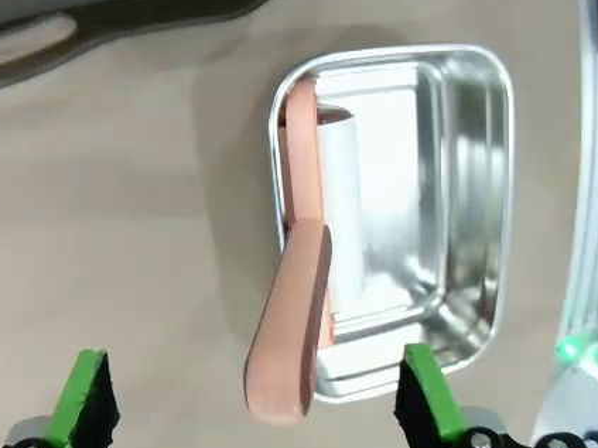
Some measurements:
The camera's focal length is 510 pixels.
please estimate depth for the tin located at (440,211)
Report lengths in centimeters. Roughly 31.4 centimeters from the viewpoint.
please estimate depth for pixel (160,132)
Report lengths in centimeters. Roughly 25.6 centimeters from the viewpoint.
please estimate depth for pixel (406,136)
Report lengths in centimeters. Roughly 29.4 centimeters from the viewpoint.
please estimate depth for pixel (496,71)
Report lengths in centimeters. Roughly 23.4 centimeters from the viewpoint.
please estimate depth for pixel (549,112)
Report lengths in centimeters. Roughly 32.0 centimeters from the viewpoint.
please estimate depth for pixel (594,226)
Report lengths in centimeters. Roughly 57.1 centimeters from the viewpoint.
